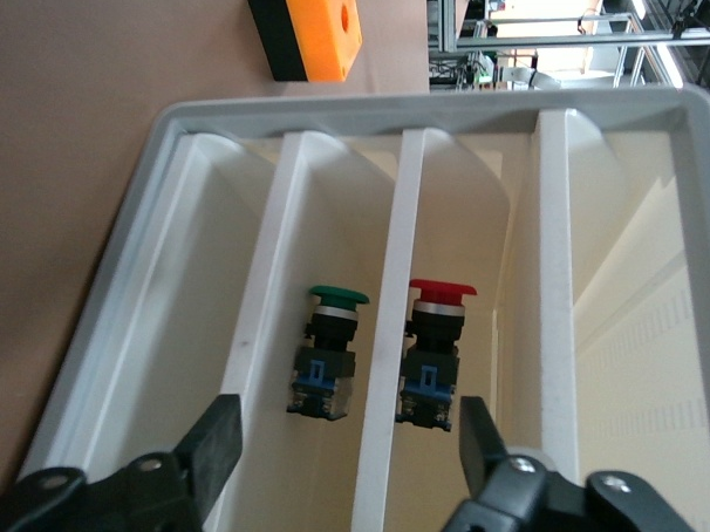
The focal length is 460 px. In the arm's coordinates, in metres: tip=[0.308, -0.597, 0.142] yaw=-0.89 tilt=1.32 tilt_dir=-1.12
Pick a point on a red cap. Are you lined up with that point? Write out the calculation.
Red cap: at (436, 292)
Spot straight below the gripper: (29, 375)
Error right in the image ≈ 0.100 m
Error up in the image ≈ 0.014 m
Image right, in the arm's axes = (cos(yaw), sin(yaw)) = (cos(-0.89), sin(-0.89)) = (0.629, -0.777)
Image up, in the arm's axes = (-sin(yaw), cos(yaw)) = (0.777, 0.629)
Move = error right × image right + error up × image up = 0.100 × (0.629, -0.777) + 0.014 × (0.777, 0.629) = (0.074, -0.069) m
Goal = tip + move = (0.308, -0.597) + (0.074, -0.069) = (0.382, -0.666) m
Length of the move = √(0.074² + (-0.069)²) = 0.101 m
Lined up (within 0.02 m)? 0.101 ≥ 0.02, so no
